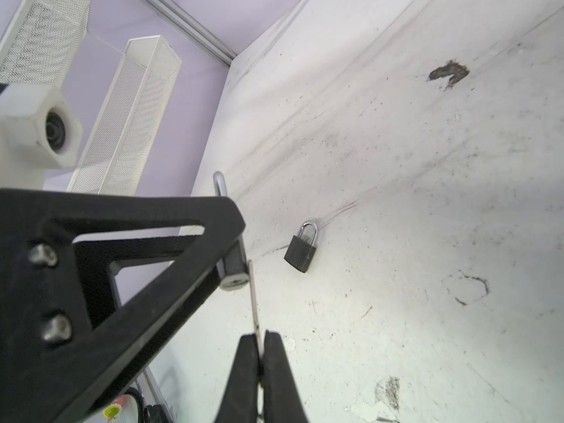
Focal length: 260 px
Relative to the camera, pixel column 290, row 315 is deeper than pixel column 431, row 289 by 8 cm.
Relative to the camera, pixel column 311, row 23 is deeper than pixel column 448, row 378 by 25 cm.
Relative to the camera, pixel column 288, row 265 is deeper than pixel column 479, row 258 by 12 cm.
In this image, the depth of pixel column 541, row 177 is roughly 17 cm.
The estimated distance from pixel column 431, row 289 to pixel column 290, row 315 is 14 cm.
